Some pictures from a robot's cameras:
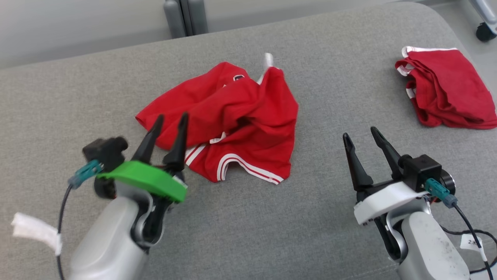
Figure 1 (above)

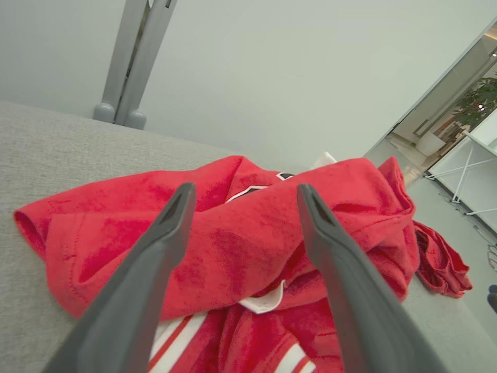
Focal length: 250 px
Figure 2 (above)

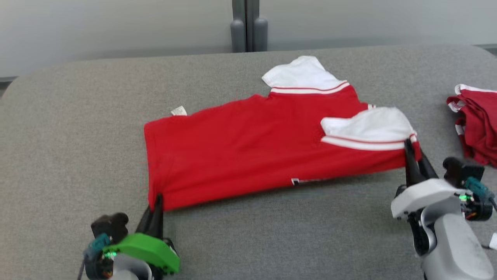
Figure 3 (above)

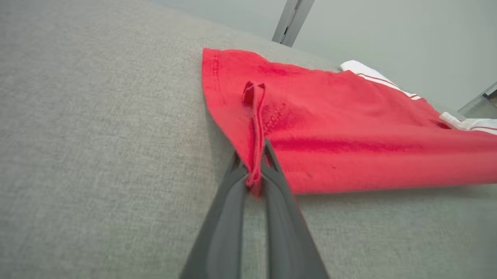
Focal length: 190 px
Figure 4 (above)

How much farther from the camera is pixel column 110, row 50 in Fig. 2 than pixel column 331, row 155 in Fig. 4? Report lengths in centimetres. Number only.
28.3
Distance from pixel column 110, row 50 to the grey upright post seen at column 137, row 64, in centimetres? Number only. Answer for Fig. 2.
5.5
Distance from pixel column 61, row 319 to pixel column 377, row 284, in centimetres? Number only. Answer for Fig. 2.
16.5
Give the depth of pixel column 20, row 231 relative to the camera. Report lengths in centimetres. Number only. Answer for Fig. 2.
15.7
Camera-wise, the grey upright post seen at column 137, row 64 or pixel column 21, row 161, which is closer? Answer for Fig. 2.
pixel column 21, row 161
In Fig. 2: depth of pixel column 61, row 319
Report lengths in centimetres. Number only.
13.8
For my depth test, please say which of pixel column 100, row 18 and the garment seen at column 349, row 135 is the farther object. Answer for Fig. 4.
pixel column 100, row 18
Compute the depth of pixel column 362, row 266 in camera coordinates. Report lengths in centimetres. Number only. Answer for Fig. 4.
13.1
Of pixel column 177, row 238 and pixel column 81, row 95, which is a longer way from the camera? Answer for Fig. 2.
pixel column 81, row 95
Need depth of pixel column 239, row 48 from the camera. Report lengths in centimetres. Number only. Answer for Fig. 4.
27.1
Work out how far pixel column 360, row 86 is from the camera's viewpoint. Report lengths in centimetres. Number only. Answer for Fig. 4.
27.4
